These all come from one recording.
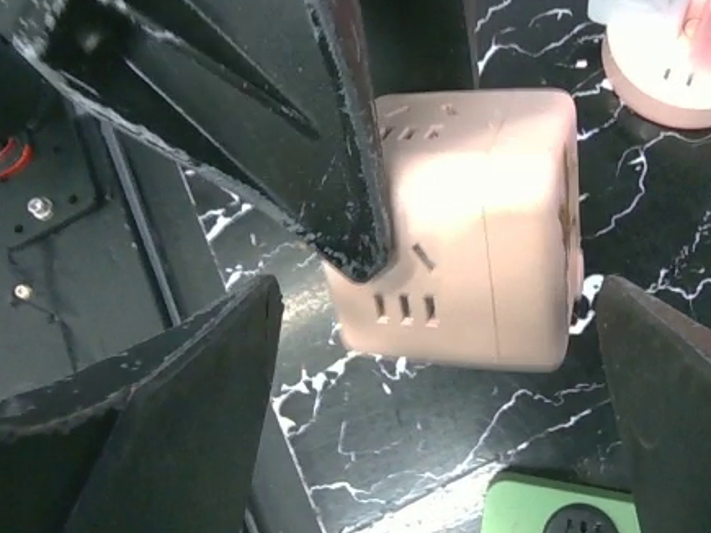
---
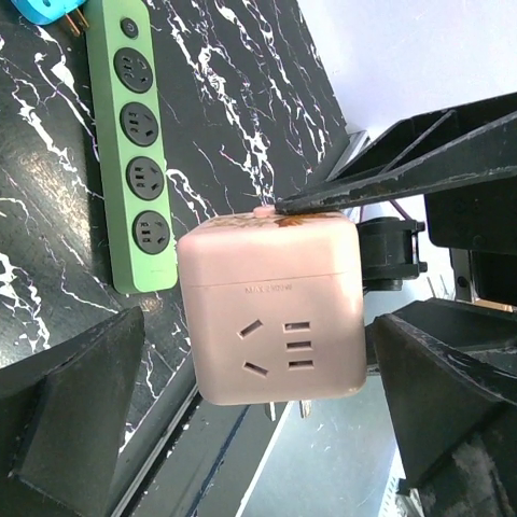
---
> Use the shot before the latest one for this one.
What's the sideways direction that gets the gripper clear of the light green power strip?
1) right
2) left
2
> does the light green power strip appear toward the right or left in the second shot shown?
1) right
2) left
2
